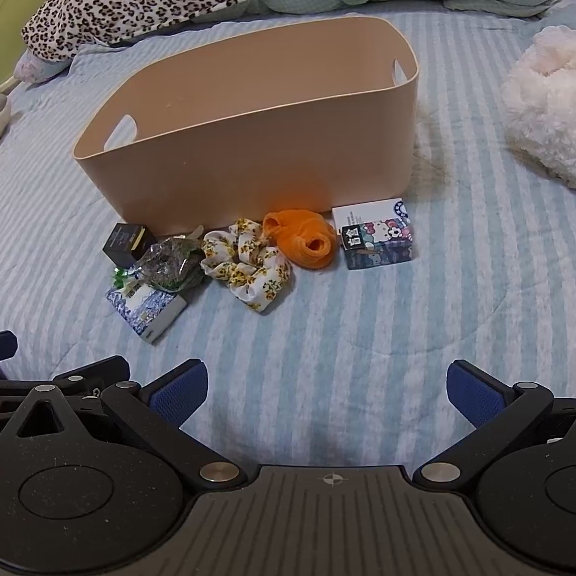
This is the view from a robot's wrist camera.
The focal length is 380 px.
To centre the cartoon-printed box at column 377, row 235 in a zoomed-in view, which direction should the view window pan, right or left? Right
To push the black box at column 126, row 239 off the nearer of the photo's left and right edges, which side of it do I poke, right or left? Right
